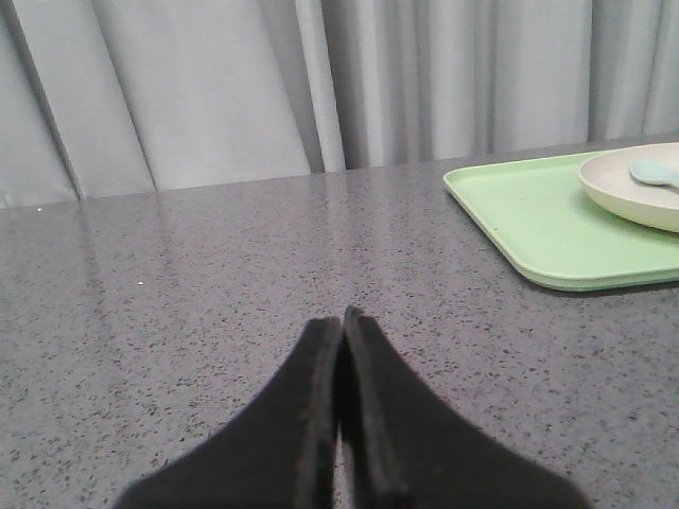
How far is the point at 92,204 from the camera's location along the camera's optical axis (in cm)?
63.6

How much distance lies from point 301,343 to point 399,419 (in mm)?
35

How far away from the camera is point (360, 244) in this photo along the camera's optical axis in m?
0.422

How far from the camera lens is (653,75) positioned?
2.097ft

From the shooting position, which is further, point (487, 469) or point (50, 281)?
point (50, 281)

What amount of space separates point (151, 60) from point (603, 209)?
1.625 ft

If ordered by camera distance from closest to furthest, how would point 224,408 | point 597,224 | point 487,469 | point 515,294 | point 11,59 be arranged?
point 487,469 < point 224,408 < point 515,294 < point 597,224 < point 11,59

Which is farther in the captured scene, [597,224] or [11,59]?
[11,59]

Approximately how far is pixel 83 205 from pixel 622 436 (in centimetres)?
61.2

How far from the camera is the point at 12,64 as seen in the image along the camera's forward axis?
58.3cm

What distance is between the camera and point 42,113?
24.49 inches

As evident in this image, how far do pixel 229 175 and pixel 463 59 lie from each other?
315mm

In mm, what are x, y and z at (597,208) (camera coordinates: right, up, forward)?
(213, 19, 434)

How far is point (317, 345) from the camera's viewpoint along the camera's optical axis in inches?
3.99

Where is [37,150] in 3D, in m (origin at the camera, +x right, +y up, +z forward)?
(-0.359, 0.096, 0.623)

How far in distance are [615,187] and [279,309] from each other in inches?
12.93

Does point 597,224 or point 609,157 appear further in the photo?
point 609,157

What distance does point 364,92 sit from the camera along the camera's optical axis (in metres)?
0.633

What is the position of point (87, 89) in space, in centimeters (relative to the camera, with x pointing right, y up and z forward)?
(-28.7, 16.1, 59.6)

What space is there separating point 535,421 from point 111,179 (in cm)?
57.4

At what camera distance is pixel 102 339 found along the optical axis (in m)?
0.325

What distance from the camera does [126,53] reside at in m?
0.594

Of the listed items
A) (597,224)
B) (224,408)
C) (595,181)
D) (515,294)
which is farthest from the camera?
(595,181)
